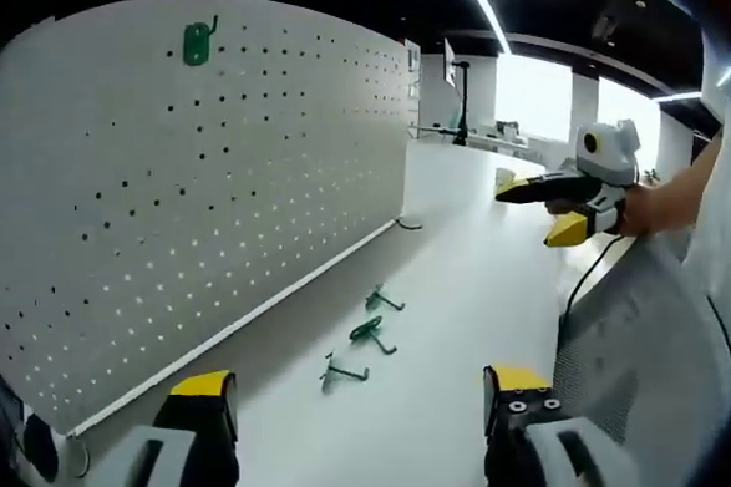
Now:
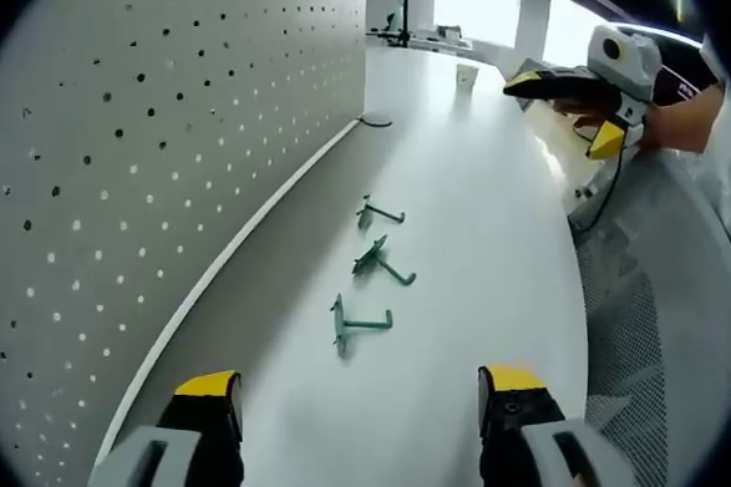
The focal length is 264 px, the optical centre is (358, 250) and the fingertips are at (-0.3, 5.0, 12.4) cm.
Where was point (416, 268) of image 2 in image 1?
[401, 343]
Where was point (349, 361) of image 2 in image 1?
[328, 396]
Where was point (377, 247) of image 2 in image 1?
[374, 324]
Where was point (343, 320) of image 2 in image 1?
[330, 366]
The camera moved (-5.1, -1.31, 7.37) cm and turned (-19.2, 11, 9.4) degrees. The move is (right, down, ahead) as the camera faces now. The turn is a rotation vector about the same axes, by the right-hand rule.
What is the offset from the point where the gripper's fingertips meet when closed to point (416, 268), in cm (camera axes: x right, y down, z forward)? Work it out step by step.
Same point in image 1: (401, 343)
Lens distortion: small
Without the rotation = (401, 343) rotated by (19.2, -11, -9.4) degrees = (355, 247)
Disparity in x = 355 - 416 = -61 px
Pixels from centre = 355 - 358 = -3 px
Depth = (focal length * move right - pixels from centre * move ahead) / disparity = (264 * (-5.1) - (-3) * 7.37) / (-61) = (-1346.4 - (-22.11)) / (-61) = -1324.29 / (-61) = 21.7 cm
Right of the camera = (x - centre x) * depth / focal length = (416 - 358) * 21.7 / 264 = 4.8 cm
Down from the camera = (y - centre y) * depth / focal length = (268 - 250) * 21.7 / 264 = 1.5 cm
From the fingertips = (right, down, depth) - fingertips = (4.8, 1.5, 21.7) - (-0.3, 5.0, 12.4) = (5.1, -3.5, 9.3) cm
Between the fingers? no
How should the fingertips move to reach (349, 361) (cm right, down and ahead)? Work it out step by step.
Same point in image 1: (328, 396)
Lens distortion: too large to triangulate
Depth ~ 17.3 cm
Right of the camera ~ -0.6 cm
Down from the camera ~ 7.8 cm
From the fingertips = (right, down, depth) - fingertips = (-0.6, 7.8, 17.3) - (-0.3, 5.0, 12.4) = (-0.3, 2.8, 4.9) cm
Between the fingers? no
